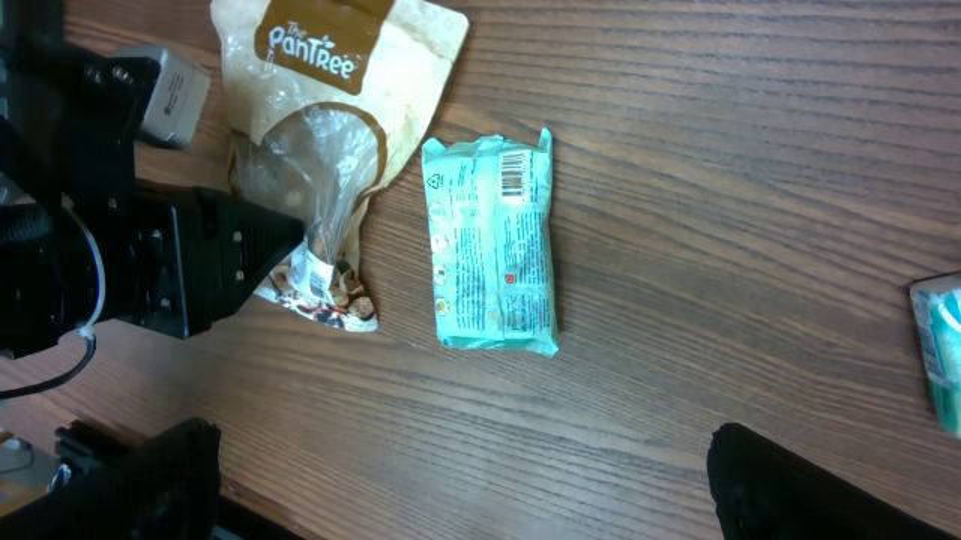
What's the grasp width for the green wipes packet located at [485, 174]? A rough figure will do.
Approximately 3 in
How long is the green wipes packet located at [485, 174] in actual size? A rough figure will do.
Approximately 5 in
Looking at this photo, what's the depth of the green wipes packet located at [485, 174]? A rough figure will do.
Approximately 11 in
